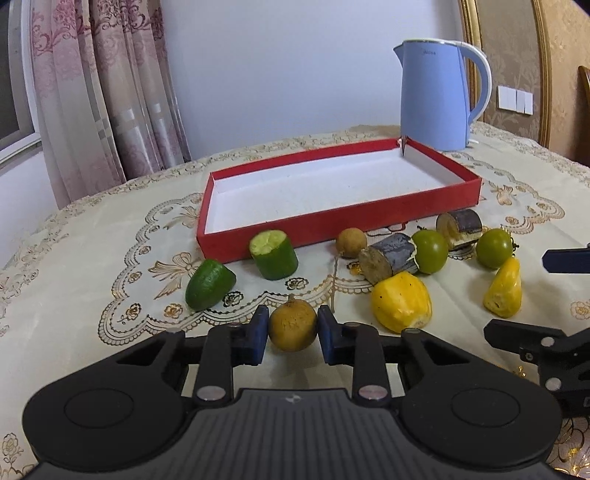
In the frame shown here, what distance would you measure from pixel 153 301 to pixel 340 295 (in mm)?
163

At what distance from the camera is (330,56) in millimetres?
956

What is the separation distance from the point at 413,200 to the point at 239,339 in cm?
22.2

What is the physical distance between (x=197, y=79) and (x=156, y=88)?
0.24 m

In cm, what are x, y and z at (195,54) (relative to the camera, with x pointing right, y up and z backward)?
(-45.4, 88.6, -100.1)

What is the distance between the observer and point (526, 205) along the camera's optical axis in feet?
0.87

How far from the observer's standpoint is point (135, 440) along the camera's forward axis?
4.0 cm

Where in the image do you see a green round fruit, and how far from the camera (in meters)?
[430, 251], 0.196 meters

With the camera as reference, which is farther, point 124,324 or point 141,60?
point 141,60

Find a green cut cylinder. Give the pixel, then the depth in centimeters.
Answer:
(274, 254), 21.5 centimeters

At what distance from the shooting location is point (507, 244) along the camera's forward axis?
18.5cm

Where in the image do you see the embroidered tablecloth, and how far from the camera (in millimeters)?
(92, 240), 350 millimeters

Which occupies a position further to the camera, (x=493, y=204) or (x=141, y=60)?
(x=141, y=60)

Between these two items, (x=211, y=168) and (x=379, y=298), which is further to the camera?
(x=211, y=168)

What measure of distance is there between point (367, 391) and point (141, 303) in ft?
0.75

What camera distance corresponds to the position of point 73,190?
0.67 meters

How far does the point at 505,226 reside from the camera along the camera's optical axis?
24.6 centimetres

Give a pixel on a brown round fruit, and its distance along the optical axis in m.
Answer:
(293, 325), 0.132 m

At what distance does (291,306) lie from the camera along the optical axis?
0.458 feet

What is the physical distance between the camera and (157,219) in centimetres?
36.8

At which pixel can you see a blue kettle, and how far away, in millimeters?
[435, 98], 429 millimeters

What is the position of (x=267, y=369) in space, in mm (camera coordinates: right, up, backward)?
(-16, -77, -161)

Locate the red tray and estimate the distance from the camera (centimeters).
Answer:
[332,225], 25.2 centimeters
